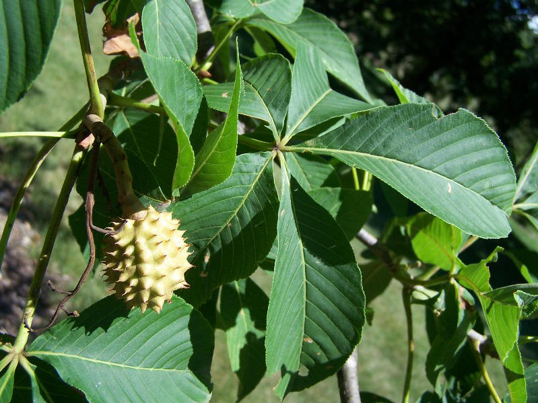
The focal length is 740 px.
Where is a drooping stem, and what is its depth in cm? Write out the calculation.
Location: (48, 247)
Endpoints: (15, 350), (78, 147)
Apparent size = √((78 - 15)² + (350 - 147)²) = 213 px
Real size ≈ 10.6 cm
Depth = focal length · real size / apparent size = 740 · 10.6 / 213 = 36.8 cm
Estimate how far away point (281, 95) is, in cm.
43.3
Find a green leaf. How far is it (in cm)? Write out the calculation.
Location: (312, 294)
Endpoints: (281, 159), (312, 383)
Apparent size = √((312 - 281)² + (383 - 159)²) = 226 px
Real size ≈ 12.4 cm
Depth = focal length · real size / apparent size = 740 · 12.4 / 226 = 40.6 cm
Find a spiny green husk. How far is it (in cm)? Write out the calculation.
Location: (147, 260)
Endpoints: (134, 307), (158, 212)
Apparent size = √((158 - 134)² + (307 - 212)²) = 98 px
Real size ≈ 4.9 cm
Depth = focal length · real size / apparent size = 740 · 4.9 / 98 = 37.0 cm
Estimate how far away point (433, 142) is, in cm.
41.0
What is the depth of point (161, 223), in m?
0.37
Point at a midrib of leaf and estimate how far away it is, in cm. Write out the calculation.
Location: (390, 160)
Endpoints: (287, 148), (505, 212)
Apparent size = √((505 - 287)² + (212 - 148)²) = 227 px
Real size ≈ 12.9 cm
Depth = focal length · real size / apparent size = 740 · 12.9 / 227 = 42.1 cm
